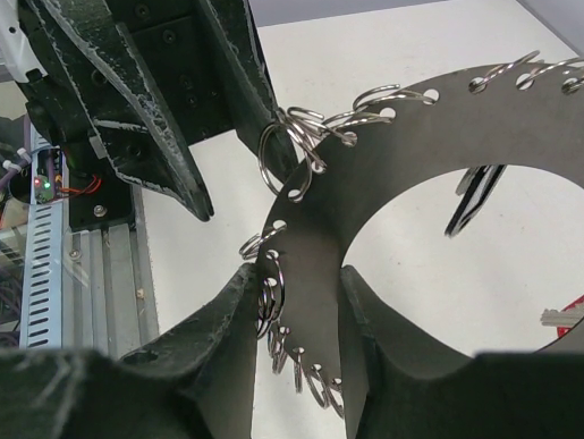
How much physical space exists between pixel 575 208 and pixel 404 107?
509 millimetres

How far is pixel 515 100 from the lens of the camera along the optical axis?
0.349ft

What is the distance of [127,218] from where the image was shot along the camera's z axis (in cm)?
49.7

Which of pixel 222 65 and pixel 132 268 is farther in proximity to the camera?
pixel 132 268

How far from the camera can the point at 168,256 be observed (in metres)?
0.471

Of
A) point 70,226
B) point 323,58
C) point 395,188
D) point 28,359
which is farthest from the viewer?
point 323,58

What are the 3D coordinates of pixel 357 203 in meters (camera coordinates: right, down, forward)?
(0.018, -0.004, 0.123)

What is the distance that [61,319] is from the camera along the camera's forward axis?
43.2 centimetres

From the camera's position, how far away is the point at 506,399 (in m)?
0.033

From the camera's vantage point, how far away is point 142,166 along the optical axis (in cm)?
17.7

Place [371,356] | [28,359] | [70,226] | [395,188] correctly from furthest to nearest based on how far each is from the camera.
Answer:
[70,226] > [395,188] > [371,356] > [28,359]

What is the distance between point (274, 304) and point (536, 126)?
0.287ft

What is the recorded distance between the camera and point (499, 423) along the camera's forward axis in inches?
1.30

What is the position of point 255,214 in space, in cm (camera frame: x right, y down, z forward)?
(-4.1, -0.5, 50.4)

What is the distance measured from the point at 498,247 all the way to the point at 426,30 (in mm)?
433

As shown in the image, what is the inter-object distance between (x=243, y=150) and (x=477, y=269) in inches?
12.30

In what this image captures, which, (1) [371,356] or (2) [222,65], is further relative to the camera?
(2) [222,65]

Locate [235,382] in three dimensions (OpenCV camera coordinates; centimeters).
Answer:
(-1.1, 3.1, 8.4)

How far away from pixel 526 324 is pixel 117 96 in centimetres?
42.1

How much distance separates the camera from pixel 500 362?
0.034 metres

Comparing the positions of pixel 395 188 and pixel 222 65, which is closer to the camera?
pixel 395 188

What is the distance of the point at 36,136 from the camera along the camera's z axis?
1.890 ft

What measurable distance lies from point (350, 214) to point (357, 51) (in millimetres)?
634
